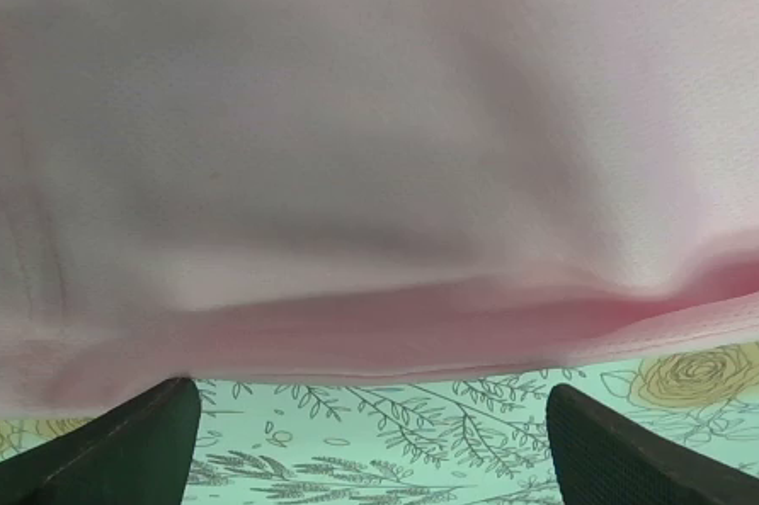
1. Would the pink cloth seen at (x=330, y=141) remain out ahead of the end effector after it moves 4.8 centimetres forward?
No.
